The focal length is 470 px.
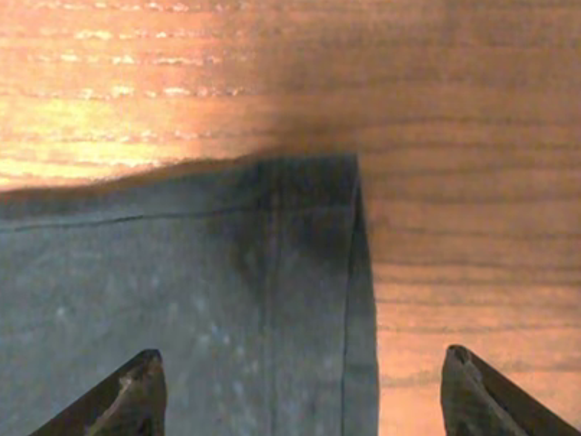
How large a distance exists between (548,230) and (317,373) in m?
0.078

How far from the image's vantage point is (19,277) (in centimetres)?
13.2

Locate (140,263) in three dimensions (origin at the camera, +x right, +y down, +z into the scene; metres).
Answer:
(-0.042, 0.013, 0.132)

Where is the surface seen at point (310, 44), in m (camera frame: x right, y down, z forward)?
(0.006, -0.047, 0.126)

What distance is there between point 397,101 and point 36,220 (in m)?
0.105

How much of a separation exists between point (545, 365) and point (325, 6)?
4.78 inches

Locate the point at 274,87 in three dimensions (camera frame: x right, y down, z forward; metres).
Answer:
(-0.004, -0.036, 0.127)

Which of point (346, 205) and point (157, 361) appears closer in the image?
point (157, 361)

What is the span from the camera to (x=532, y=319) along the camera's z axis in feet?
0.444

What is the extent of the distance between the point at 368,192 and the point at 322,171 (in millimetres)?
14

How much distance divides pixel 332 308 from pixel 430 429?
48 millimetres

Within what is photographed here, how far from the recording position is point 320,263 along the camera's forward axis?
0.436ft

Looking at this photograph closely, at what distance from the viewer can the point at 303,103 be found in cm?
12.8

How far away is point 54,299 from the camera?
0.133 m

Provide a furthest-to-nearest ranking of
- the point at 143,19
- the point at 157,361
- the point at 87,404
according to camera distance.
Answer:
1. the point at 143,19
2. the point at 157,361
3. the point at 87,404

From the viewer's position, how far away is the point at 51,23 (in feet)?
0.410

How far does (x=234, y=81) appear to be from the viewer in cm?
12.7

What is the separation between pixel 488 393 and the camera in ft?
0.237

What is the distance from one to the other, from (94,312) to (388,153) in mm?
94

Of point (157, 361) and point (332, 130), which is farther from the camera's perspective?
point (332, 130)

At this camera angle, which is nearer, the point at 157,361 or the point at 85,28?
the point at 157,361

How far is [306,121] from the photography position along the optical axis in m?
0.128

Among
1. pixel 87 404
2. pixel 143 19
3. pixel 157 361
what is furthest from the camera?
pixel 143 19
